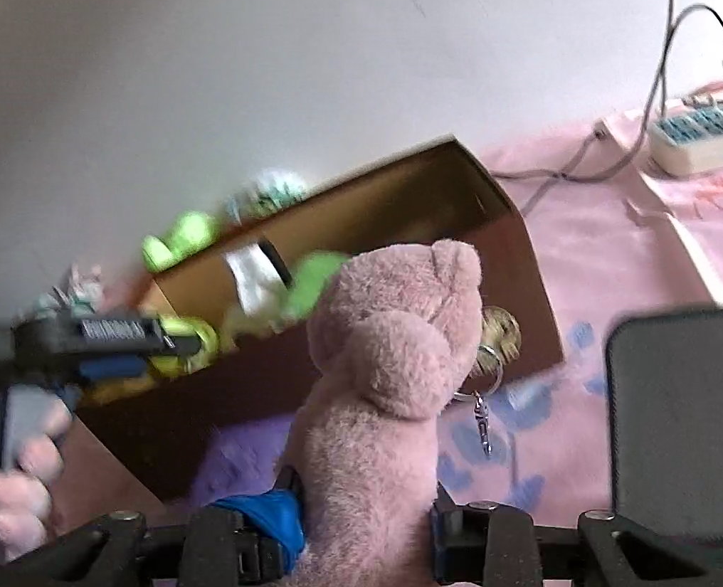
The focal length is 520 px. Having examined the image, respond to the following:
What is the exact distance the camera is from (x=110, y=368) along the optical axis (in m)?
0.274

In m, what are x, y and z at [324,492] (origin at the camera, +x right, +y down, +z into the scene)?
(-0.008, 0.042, 0.106)

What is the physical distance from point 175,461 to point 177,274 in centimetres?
21.3

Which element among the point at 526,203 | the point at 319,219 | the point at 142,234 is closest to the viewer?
the point at 319,219

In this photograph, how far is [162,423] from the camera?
1.047ft

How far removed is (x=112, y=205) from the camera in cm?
81.6

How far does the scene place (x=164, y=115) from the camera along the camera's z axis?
0.723 meters

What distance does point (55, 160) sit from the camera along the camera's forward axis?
777 mm

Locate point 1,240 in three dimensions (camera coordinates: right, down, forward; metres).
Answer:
(-0.712, -0.123, 0.878)

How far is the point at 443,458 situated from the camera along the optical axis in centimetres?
30.6

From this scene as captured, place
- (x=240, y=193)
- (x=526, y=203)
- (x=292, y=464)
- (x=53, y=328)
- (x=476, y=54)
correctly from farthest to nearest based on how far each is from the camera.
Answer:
1. (x=240, y=193)
2. (x=476, y=54)
3. (x=526, y=203)
4. (x=53, y=328)
5. (x=292, y=464)

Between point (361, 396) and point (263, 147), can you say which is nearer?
point (361, 396)

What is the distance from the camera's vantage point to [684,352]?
15.3 centimetres

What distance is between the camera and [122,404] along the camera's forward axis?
311mm

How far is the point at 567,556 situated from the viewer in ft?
0.255

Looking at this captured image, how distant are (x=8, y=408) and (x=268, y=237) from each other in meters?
0.295

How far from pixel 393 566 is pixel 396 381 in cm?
4.0

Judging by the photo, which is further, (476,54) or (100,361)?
(476,54)

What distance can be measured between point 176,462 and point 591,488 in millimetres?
270

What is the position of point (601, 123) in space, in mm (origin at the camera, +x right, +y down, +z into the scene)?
(311, -228, 619)

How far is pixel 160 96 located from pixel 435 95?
0.393 m

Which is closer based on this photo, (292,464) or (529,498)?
(292,464)

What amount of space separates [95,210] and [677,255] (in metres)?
0.846
